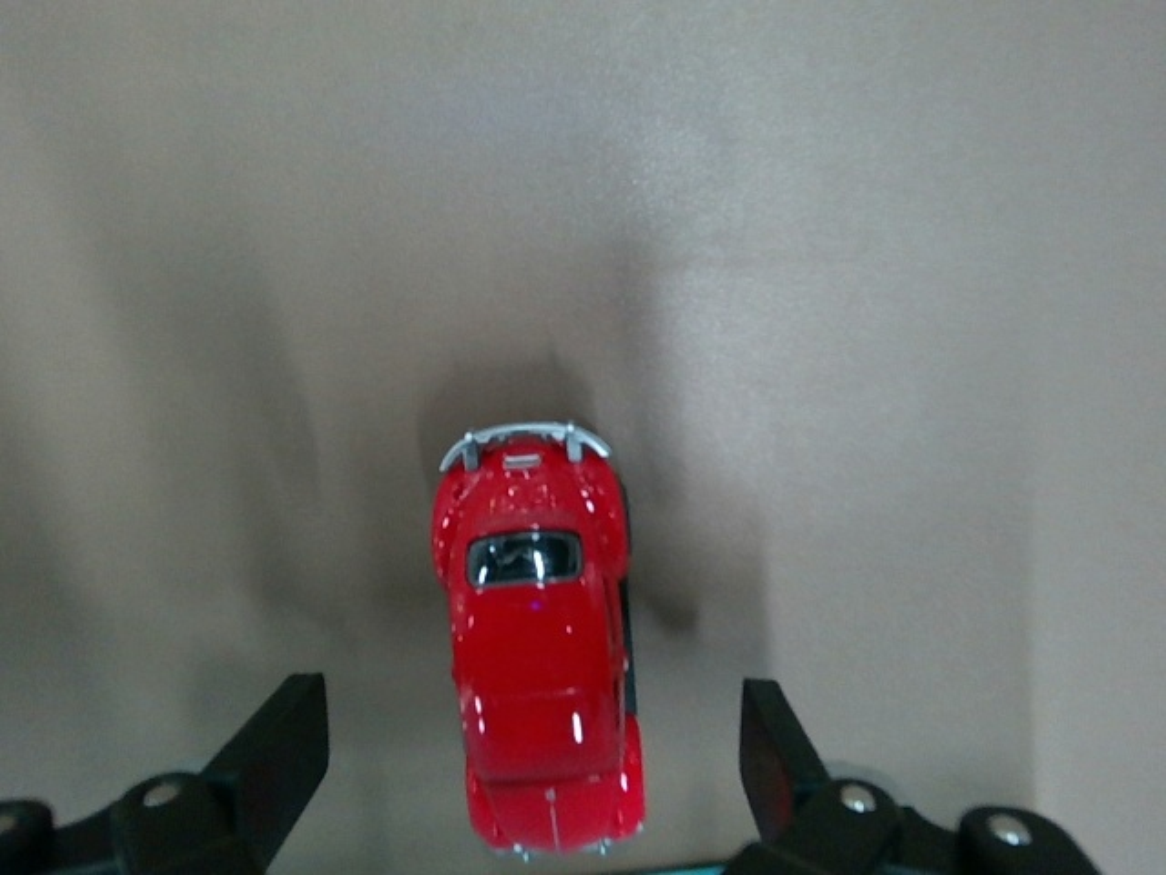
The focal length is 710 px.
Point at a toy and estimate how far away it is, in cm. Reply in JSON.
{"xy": [532, 542], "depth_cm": 15.0}
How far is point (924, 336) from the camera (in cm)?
17.2
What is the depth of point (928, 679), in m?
0.192
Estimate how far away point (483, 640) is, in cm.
14.9
